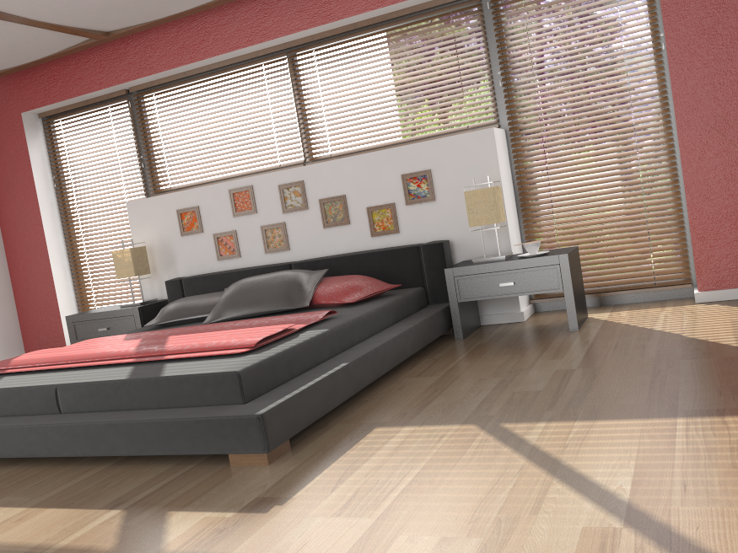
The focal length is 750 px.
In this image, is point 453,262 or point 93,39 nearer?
point 453,262

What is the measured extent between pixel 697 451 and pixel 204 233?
4.07m

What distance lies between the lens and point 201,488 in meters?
2.45

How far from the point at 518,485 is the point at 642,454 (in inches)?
15.1

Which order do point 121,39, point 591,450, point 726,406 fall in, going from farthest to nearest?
1. point 121,39
2. point 726,406
3. point 591,450

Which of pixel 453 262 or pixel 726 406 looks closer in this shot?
pixel 726 406

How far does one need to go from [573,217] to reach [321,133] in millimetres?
1860

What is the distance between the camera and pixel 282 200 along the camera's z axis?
5.17 meters

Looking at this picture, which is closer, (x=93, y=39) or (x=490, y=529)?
(x=490, y=529)

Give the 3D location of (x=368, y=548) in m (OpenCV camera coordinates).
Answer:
(0.00, 0.66, 1.82)

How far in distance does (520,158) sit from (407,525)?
3341 millimetres

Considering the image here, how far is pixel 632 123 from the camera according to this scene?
449 cm

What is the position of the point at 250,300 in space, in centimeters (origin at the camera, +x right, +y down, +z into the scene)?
(-70, 14, 442)

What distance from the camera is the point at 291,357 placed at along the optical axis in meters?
3.08

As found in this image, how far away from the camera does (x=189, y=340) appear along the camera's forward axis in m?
3.42

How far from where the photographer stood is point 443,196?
4723 millimetres

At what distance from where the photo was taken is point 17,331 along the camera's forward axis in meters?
6.46

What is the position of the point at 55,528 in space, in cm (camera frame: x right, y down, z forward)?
(-97, 78, 229)

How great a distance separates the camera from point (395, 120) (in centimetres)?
507

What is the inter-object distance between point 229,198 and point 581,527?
4044 millimetres

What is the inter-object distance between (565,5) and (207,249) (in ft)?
9.64

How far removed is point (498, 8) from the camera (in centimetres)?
474

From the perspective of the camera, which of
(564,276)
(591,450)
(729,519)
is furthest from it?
(564,276)
